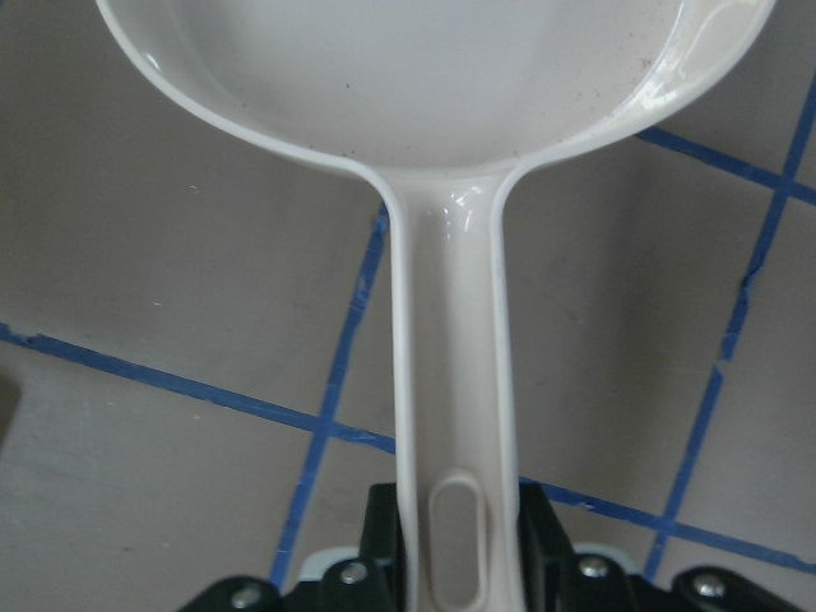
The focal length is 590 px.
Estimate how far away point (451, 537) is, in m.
0.149
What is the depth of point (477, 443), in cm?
15.0
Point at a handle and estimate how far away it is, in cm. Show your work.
Position in the image: (457, 477)
Opposite edges: (396, 397), (511, 393)
Size in the image = √((511 - 396)² + (397 - 393)²) = 115 px
Real size ≈ 2.8 cm
Depth = focal length × real size / size in the image = 590 × 2.8 / 115 = 14.4 cm
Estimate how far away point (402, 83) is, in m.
0.216
